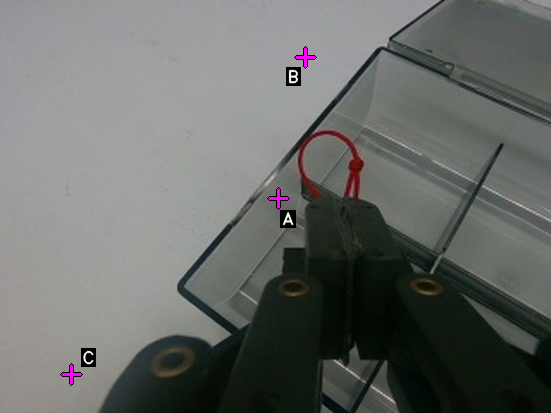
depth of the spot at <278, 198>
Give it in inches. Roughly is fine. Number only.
5

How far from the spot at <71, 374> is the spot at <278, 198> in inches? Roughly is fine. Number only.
4

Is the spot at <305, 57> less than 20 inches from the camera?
Yes.

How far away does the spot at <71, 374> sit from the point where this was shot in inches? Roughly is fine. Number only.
6

